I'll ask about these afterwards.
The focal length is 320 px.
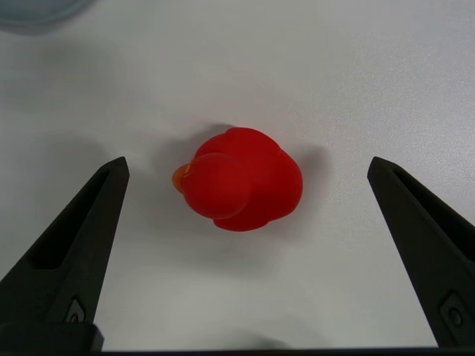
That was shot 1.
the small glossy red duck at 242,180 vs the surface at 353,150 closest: The small glossy red duck at 242,180
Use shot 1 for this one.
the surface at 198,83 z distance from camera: 15.4cm
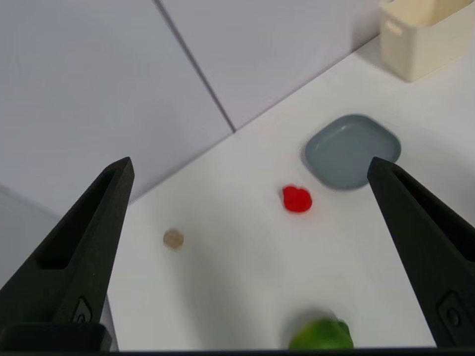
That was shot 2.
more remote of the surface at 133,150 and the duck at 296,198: The surface at 133,150
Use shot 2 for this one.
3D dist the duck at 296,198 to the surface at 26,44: 45.4cm
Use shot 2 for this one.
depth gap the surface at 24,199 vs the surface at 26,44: 14.7cm
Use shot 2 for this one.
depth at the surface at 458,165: 48.1cm
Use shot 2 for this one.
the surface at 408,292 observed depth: 42.0cm
